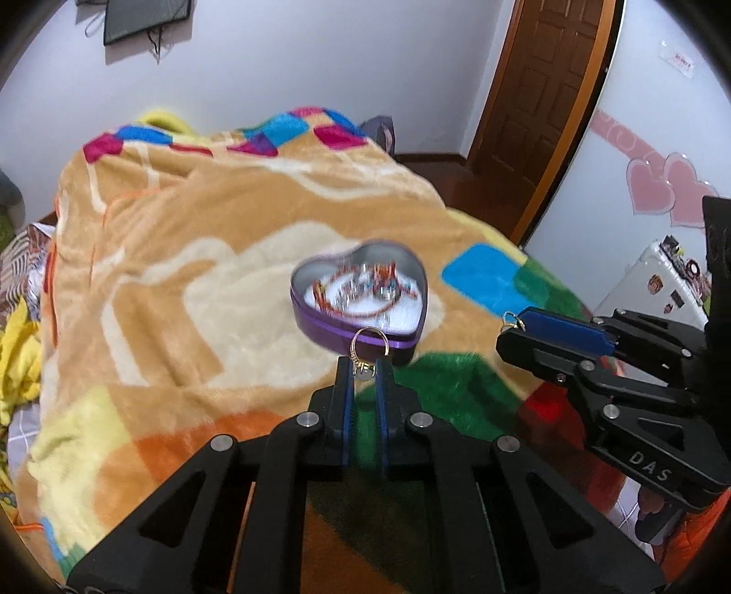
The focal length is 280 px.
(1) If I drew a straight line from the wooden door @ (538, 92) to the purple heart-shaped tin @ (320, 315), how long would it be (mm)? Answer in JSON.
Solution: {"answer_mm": 1974}
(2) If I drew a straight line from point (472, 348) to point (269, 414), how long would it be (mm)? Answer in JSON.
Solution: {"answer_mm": 146}
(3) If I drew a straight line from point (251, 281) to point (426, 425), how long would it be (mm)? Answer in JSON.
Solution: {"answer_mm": 189}
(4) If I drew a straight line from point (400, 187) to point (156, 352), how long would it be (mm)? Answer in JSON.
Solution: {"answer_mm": 497}
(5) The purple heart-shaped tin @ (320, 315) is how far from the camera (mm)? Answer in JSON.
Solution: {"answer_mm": 176}
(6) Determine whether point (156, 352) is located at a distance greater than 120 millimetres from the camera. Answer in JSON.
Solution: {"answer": true}
